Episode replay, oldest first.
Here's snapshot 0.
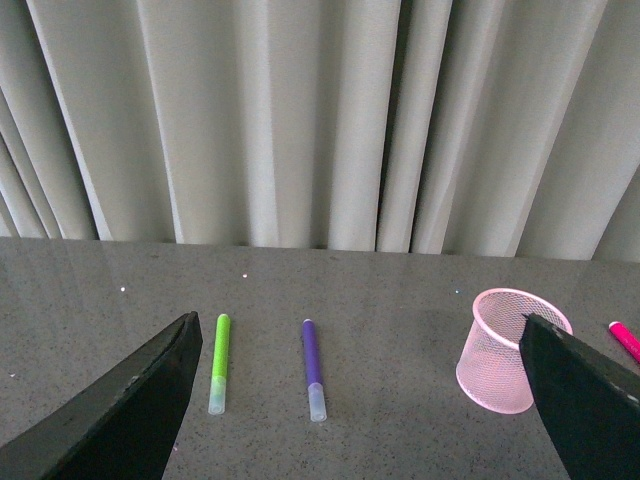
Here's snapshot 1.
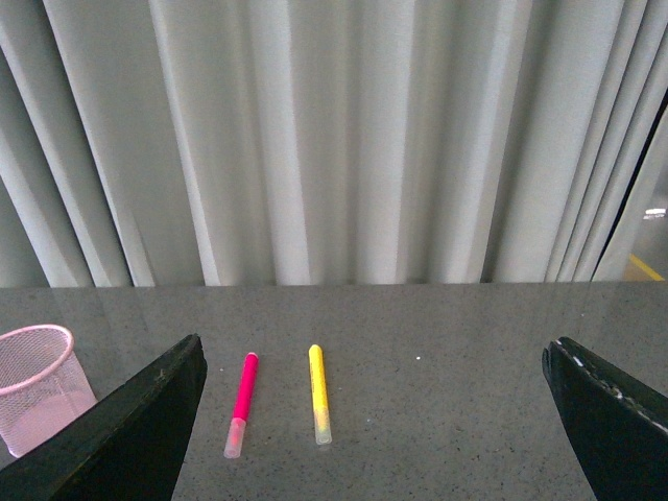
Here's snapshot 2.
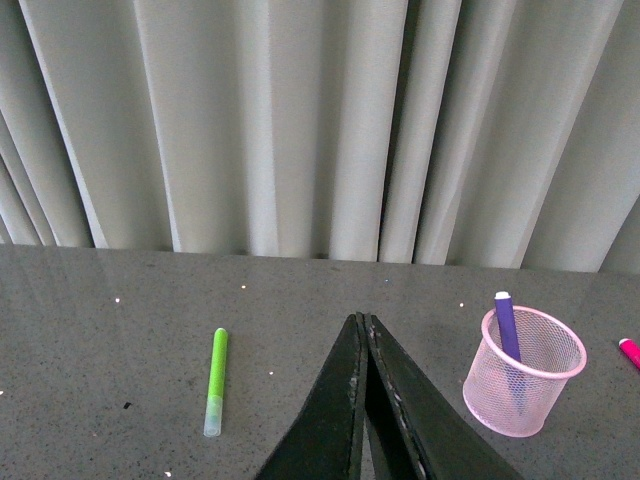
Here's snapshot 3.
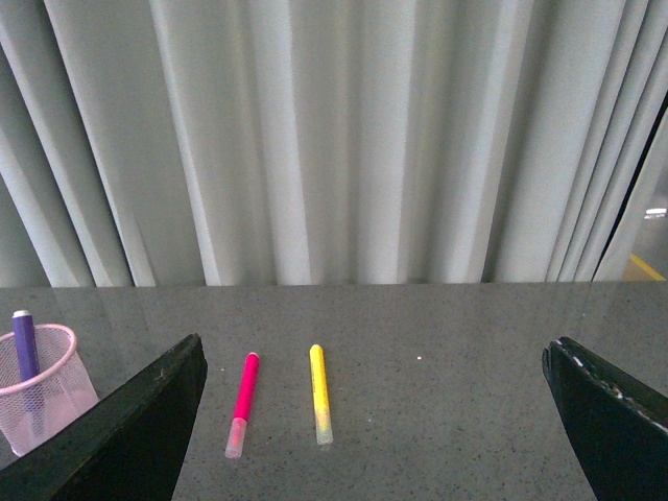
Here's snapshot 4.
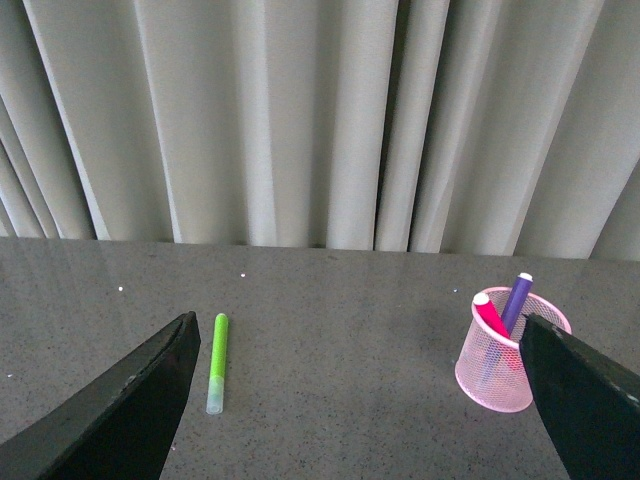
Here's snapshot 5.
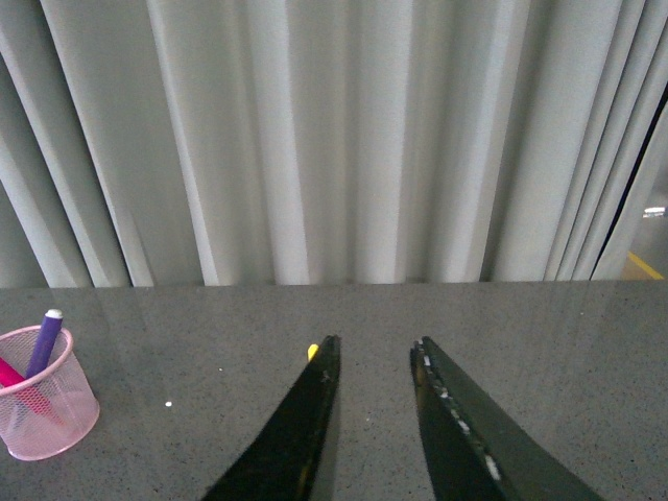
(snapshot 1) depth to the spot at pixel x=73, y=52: 47.8 cm
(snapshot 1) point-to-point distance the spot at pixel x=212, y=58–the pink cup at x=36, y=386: 41.6 cm
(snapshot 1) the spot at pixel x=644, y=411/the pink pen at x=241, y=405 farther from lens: the pink pen at x=241, y=405
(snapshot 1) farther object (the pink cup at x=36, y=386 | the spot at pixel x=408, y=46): the spot at pixel x=408, y=46
